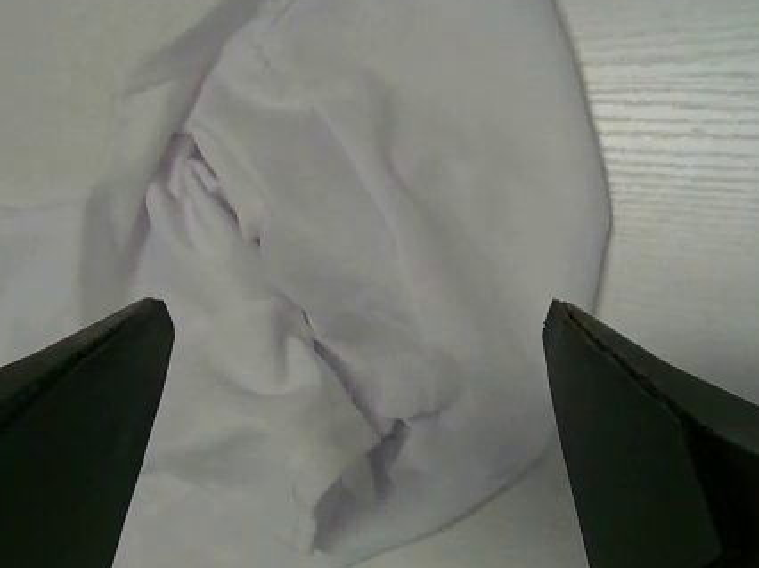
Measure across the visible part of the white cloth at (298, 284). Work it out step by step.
True size ≈ 25.6 cm
Opposite edges: (142, 70), (464, 512)
Apparent size = sqrt((464 - 142)^2 + (512 - 70)^2) = 547 px
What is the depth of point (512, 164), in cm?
26.5
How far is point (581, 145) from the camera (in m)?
0.253
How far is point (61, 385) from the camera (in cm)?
10.0
